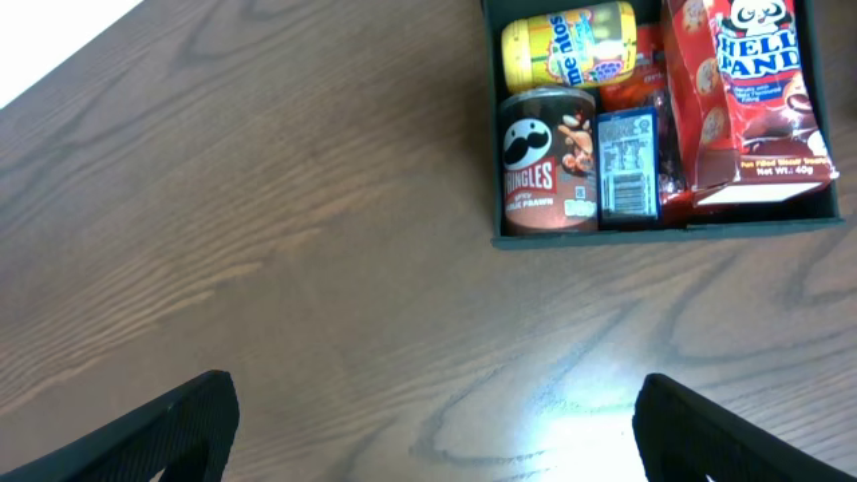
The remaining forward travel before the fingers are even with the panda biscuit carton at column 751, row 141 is 0.165 m.
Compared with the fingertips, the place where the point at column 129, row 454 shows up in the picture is lower.
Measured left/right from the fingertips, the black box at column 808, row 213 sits 0.222 m to the right.
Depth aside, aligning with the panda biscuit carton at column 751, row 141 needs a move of 0.176 m to the right and 0.017 m up.
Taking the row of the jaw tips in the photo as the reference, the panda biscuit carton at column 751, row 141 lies above it.
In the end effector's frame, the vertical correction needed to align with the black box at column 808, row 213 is 0.025 m down.
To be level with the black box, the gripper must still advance 0.165 m.
